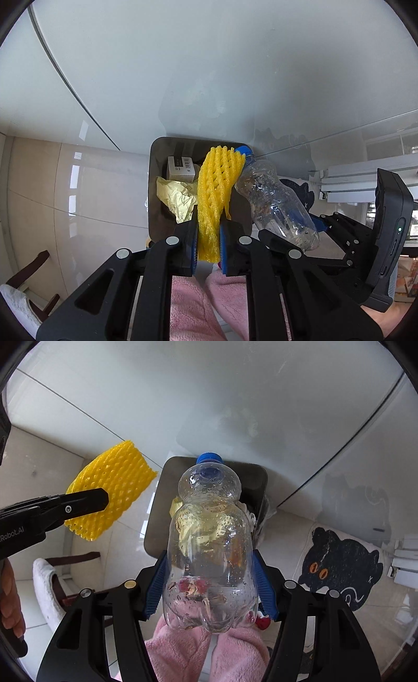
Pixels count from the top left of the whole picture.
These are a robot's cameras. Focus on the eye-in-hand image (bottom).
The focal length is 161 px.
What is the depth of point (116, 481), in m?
0.11
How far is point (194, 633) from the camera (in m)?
0.40
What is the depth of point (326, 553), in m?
0.51
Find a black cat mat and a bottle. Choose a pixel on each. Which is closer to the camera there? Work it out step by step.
Black cat mat: pixel (339, 564), depth ≈ 47.9 cm
Bottle: pixel (209, 540), depth ≈ 9.0 cm
Comparison: 9.0 < 47.9
Closer: bottle
